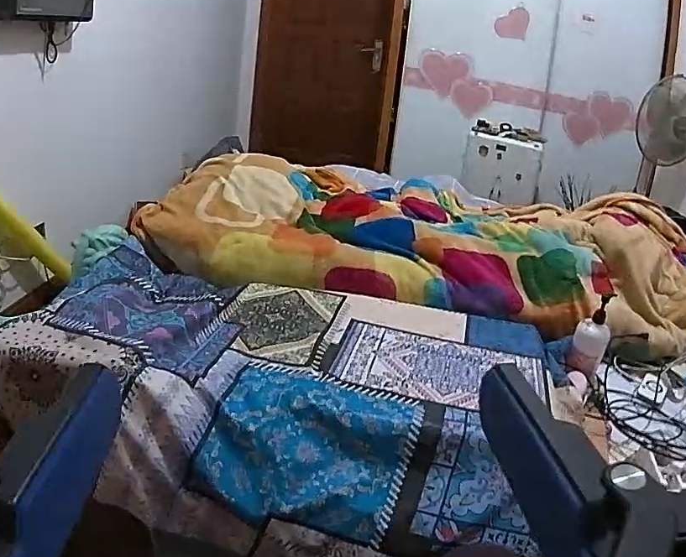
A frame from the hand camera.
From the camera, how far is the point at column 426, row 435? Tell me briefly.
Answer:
25.1 in or so.
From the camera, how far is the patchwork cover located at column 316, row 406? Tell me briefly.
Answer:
25.8 in or so.
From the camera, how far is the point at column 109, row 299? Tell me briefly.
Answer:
29.3 in or so.
